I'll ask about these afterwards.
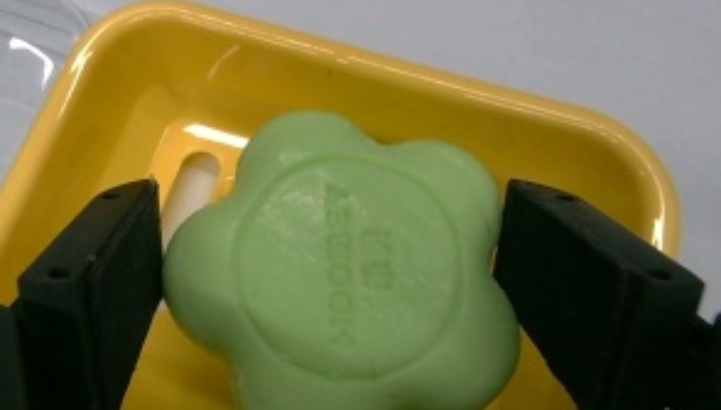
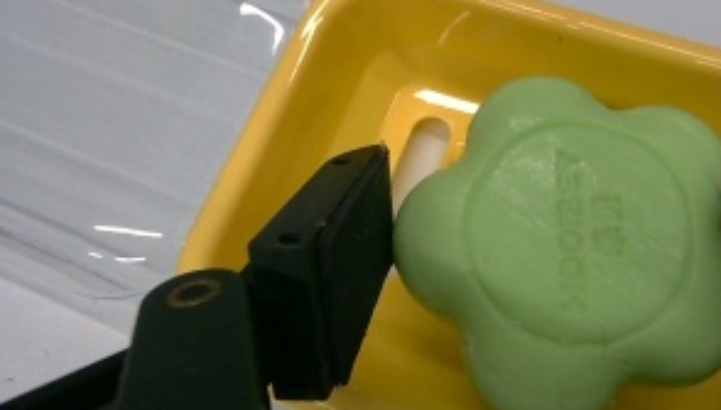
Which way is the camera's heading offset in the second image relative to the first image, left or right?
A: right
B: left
B
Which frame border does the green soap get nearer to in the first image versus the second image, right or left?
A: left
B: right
A
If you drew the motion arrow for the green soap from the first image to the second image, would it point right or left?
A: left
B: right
B
